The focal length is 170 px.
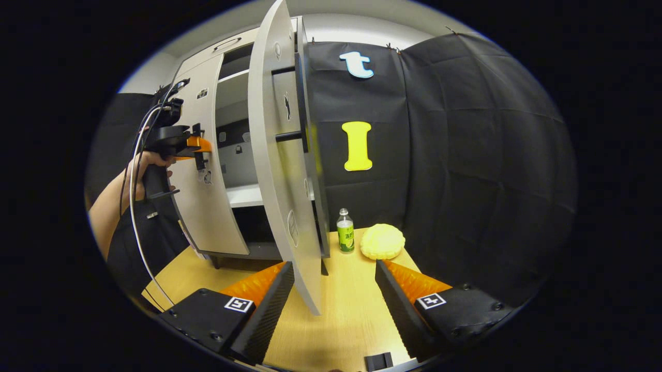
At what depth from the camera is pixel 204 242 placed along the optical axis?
0.741 ft

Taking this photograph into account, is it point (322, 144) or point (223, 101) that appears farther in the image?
point (322, 144)

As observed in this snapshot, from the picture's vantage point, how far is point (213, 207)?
0.675 ft

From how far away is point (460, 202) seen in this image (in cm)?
33.0

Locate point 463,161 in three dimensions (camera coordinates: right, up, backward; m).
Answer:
(0.323, 0.080, -0.307)

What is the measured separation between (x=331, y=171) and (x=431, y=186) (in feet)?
0.937

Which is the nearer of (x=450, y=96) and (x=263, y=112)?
(x=263, y=112)

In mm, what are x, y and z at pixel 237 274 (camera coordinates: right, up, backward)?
(-194, -197, -258)

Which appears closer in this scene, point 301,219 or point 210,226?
point 301,219

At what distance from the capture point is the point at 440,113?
33.2 cm

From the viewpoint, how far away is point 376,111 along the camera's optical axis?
40.5 cm

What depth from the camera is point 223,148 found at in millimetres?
302

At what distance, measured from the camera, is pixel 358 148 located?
418mm

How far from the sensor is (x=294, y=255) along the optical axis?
87mm

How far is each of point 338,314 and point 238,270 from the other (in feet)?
0.759

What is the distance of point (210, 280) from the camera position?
22.4 centimetres

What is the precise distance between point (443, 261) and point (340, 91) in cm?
63.4

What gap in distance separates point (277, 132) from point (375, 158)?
0.384 m

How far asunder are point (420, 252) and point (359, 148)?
0.422m

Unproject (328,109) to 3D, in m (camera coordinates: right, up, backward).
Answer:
(-0.009, 0.238, -0.383)

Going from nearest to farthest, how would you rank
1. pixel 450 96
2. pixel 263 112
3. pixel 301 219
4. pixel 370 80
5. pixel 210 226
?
pixel 263 112 → pixel 301 219 → pixel 210 226 → pixel 450 96 → pixel 370 80

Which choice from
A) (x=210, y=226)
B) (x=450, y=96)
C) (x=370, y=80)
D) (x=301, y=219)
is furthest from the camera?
(x=370, y=80)

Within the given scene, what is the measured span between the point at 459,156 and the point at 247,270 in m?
0.569
